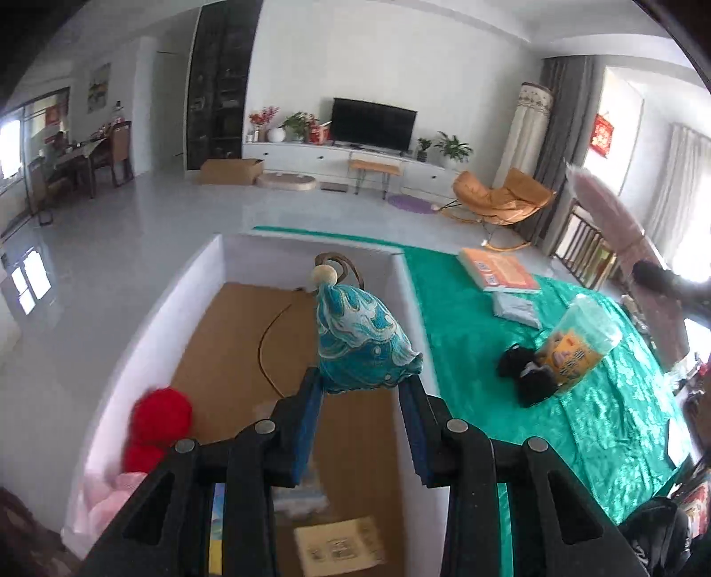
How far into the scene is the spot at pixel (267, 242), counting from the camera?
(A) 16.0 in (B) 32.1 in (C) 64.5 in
A
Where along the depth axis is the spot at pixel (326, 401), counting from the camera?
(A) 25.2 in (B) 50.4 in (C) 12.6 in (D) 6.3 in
C
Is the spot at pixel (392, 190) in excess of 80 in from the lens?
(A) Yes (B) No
A
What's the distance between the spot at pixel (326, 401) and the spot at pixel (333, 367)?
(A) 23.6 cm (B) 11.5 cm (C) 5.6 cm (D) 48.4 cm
A
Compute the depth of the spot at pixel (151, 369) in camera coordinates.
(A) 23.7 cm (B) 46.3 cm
A
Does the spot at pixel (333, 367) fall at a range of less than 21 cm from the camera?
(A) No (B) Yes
B
